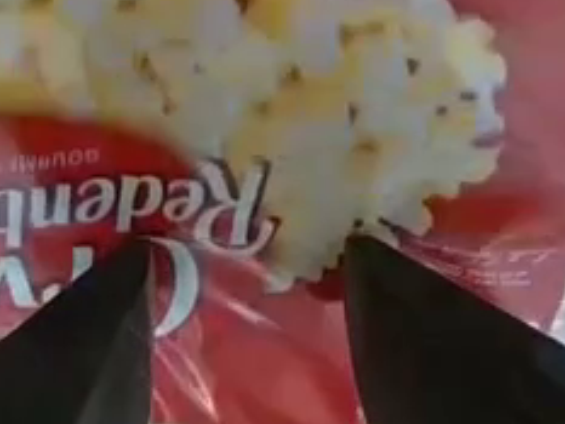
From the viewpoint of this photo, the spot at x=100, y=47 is four inches away.
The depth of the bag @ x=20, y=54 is four inches.
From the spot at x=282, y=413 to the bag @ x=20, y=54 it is three inches.
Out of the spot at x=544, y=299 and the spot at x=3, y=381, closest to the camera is the spot at x=3, y=381.
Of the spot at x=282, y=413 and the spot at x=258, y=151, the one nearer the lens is the spot at x=258, y=151.
